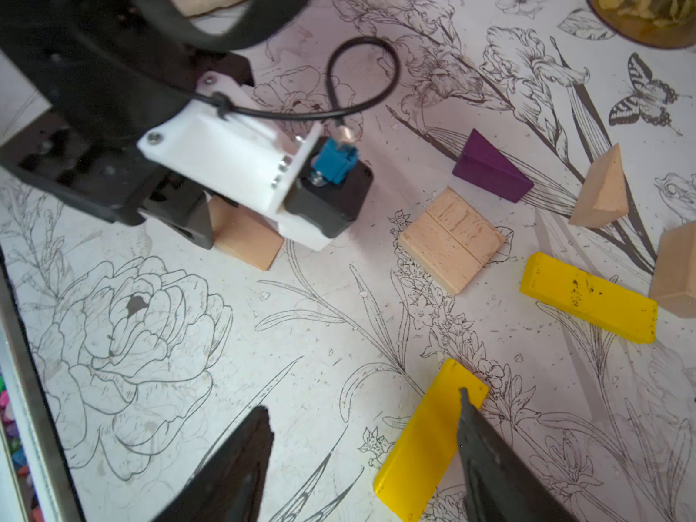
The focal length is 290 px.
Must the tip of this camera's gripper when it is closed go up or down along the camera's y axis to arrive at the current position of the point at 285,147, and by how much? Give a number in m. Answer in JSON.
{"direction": "up", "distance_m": 0.097}

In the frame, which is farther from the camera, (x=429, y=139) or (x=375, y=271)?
(x=429, y=139)

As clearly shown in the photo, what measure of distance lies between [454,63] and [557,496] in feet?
1.128

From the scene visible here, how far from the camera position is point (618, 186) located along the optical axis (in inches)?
8.37

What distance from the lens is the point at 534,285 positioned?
8.27 inches

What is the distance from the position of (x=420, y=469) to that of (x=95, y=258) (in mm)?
277

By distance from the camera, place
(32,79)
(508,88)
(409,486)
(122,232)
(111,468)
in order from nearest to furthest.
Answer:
(32,79) → (409,486) → (111,468) → (122,232) → (508,88)

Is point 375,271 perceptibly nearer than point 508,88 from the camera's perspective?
Yes

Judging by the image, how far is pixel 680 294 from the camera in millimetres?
195

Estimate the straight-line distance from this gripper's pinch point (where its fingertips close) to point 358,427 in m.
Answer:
0.120

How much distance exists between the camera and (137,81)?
114 millimetres

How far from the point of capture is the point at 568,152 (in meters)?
0.256

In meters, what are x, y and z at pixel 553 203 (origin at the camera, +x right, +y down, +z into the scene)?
(0.178, -0.046, 0.243)

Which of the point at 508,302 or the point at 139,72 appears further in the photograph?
the point at 508,302

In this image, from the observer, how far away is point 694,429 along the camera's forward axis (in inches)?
7.64

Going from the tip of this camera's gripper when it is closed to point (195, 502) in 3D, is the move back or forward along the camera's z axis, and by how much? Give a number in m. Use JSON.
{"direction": "back", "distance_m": 0.032}

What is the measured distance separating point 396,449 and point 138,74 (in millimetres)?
221

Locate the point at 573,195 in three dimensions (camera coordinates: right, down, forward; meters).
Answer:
(0.197, -0.053, 0.244)

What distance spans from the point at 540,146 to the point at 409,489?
0.911 ft

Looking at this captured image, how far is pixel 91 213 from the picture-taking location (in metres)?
0.130

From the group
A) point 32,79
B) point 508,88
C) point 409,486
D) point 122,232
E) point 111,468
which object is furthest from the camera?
point 508,88

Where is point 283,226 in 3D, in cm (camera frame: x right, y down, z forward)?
(-3.2, -1.7, 15.0)

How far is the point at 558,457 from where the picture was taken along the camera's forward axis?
19.3cm

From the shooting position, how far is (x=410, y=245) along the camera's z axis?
22.1 centimetres

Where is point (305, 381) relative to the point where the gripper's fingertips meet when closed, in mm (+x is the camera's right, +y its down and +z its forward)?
(-35, 30, 115)

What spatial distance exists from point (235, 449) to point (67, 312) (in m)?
0.234

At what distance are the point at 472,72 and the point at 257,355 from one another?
31.0 centimetres
